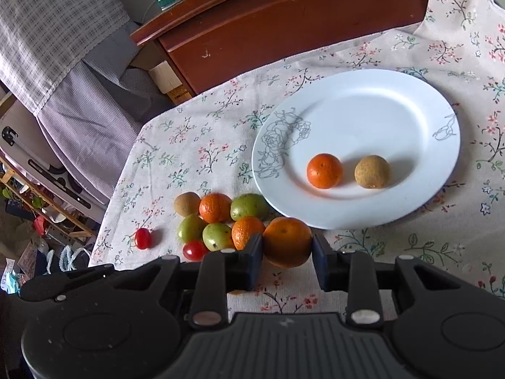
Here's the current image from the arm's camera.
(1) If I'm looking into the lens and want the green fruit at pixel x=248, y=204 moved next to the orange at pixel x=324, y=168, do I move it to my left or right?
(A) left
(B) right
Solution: A
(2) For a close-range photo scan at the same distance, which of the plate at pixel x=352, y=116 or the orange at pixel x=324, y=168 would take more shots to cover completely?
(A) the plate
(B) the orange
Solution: A
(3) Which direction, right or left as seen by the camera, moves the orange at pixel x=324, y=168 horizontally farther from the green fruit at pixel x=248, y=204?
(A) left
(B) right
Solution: B
